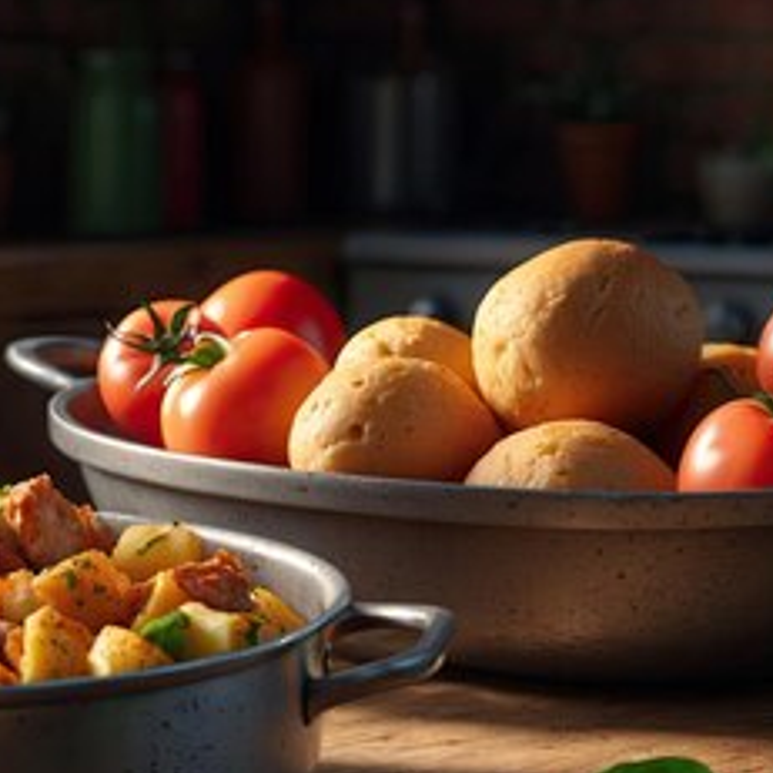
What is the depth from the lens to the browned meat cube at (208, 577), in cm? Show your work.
Edges: (175, 582), (250, 582)
True size across the view ~ 2.7 cm
Size in the image = 250 - 175 = 75 px
Focal length ~ 2690 px
Distance from the camera = focal length * true size / size in the image = 2690 * 2.7 / 75 = 96.8 cm
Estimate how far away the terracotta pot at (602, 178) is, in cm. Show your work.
Edges: (597, 121), (597, 223)
True size across the view ~ 15.0 cm
Size in the image = 223 - 121 = 102 px
Distance from the camera = focal length * true size / size in the image = 2690 * 15.0 / 102 = 395.6 cm
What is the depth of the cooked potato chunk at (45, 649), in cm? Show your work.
Edges: (10, 644), (91, 644)
True size across the view ~ 2.6 cm
Size in the image = 91 - 10 = 81 px
Distance from the camera = focal length * true size / size in the image = 2690 * 2.6 / 81 = 86.3 cm
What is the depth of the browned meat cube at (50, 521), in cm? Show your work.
Edges: (32, 477), (70, 557)
True size across the view ~ 3.4 cm
Size in the image = sqrt((70 - 32)**2 + (557 - 477)**2) = 89 px
Distance from the camera = focal length * true size / size in the image = 2690 * 3.4 / 89 = 102.8 cm
